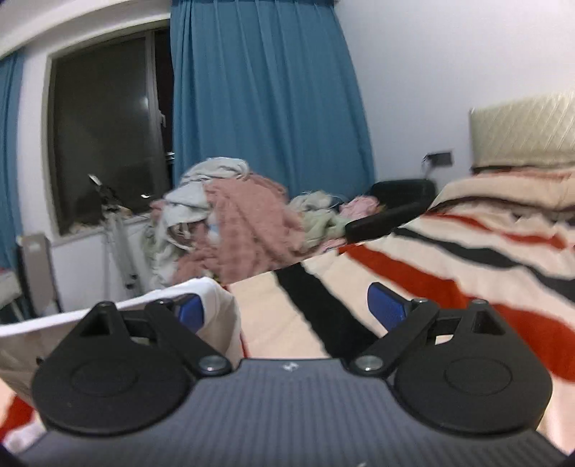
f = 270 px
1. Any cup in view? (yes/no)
No.
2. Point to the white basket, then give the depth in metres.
I'd need a view that shows the white basket, and this one doesn't.
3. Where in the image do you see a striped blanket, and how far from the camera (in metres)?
(x=467, y=259), 0.53 metres
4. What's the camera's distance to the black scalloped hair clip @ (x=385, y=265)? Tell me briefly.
There isn't a black scalloped hair clip in this view.
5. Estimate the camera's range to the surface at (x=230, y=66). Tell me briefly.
Around 1.60 metres.
